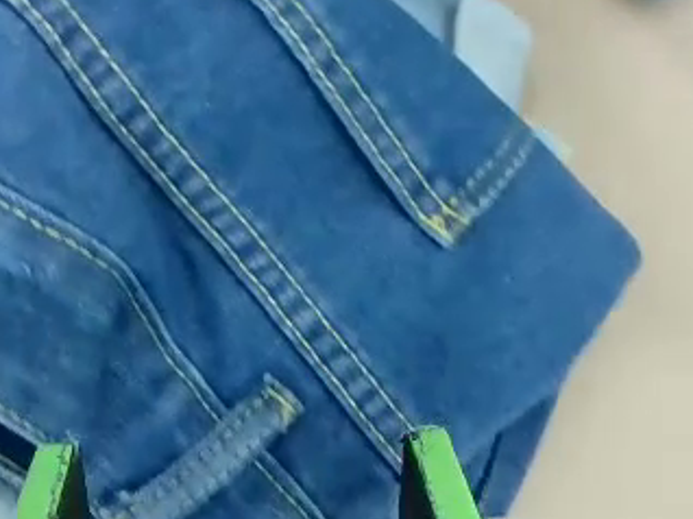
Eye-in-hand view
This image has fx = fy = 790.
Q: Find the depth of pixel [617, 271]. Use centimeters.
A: 23.4 centimeters.
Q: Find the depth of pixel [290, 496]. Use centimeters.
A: 19.4 centimeters.
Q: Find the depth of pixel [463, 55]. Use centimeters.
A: 25.2 centimeters.
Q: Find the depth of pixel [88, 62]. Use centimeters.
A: 16.9 centimeters.
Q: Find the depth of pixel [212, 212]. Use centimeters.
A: 19.2 centimeters.
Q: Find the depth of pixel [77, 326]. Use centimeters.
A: 16.3 centimeters.
